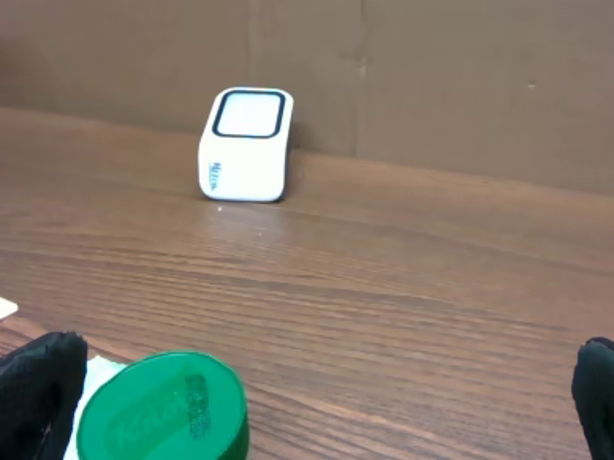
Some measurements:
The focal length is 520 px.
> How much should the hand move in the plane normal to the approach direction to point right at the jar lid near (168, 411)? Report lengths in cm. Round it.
7 cm left / 10 cm down
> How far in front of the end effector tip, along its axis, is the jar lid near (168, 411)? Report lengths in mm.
Around 76 mm
